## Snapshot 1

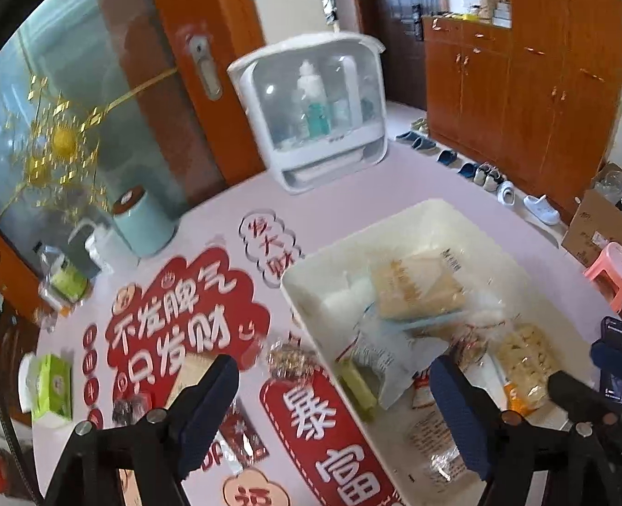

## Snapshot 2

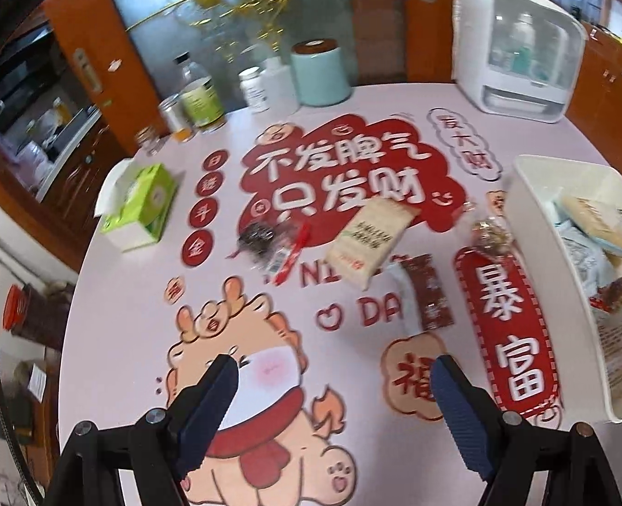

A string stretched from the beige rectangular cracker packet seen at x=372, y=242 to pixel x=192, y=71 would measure 512 millimeters.
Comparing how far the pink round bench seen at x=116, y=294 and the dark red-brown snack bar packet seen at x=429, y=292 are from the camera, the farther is the pink round bench.
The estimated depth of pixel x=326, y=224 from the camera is 363 millimeters.
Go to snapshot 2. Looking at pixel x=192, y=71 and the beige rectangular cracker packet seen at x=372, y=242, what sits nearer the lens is the beige rectangular cracker packet seen at x=372, y=242.
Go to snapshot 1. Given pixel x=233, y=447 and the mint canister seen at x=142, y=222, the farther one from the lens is the mint canister seen at x=142, y=222.
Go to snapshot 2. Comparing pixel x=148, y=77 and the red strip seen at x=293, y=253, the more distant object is pixel x=148, y=77.
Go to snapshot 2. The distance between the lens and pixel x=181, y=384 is 281 millimeters.
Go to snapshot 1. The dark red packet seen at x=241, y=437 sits 280 millimeters from the camera.
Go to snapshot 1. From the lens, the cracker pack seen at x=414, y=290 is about 297 millimeters away.
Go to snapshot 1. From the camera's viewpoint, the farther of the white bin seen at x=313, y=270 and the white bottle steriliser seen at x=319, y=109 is the white bottle steriliser.
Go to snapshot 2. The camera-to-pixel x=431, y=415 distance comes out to 219 millimeters.
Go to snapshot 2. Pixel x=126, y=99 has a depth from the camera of 534 millimeters.
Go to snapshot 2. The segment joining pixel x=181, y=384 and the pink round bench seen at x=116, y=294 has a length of 208 millimeters.
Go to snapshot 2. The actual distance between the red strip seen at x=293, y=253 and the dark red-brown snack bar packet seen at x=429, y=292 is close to 167 millimeters.
